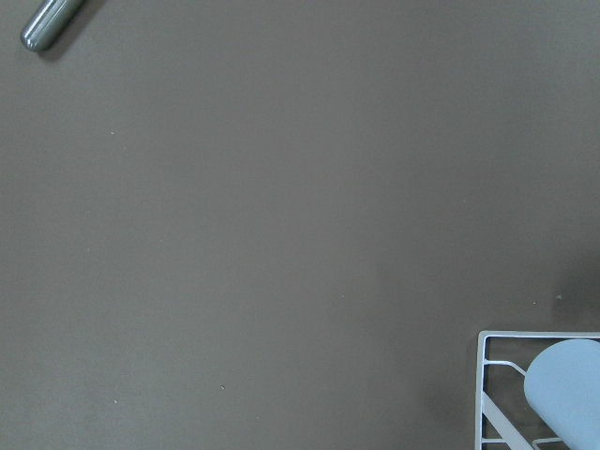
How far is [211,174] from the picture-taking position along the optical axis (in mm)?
421

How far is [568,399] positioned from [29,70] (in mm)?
539

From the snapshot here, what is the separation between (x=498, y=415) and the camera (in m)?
0.380

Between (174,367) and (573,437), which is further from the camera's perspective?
(174,367)

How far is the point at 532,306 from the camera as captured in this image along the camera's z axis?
418 millimetres

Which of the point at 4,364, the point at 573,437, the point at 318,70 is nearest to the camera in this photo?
the point at 573,437

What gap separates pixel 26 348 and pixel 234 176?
0.273 meters

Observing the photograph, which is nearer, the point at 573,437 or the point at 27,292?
the point at 573,437

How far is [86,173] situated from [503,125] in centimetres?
40.2

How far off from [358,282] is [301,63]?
21.6 cm

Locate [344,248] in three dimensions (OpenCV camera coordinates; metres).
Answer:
(0.042, 0.021, 0.421)

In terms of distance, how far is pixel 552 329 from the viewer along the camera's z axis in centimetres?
41.9

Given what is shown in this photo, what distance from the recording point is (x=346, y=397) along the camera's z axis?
16.92 inches

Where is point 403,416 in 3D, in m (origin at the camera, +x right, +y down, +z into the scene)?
(0.101, 0.186, 0.429)

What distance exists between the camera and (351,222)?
419 mm

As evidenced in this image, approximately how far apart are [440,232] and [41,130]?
0.399 meters

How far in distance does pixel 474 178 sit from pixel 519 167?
4.3 centimetres

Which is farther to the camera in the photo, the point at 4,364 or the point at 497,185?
the point at 4,364

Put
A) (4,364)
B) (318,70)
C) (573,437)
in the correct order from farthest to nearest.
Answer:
(4,364)
(318,70)
(573,437)

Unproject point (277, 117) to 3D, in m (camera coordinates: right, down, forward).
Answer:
(-0.021, -0.105, 0.415)

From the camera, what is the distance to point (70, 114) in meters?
0.422

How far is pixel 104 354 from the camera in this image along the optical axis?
0.436 metres

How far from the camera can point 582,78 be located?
1.323 feet
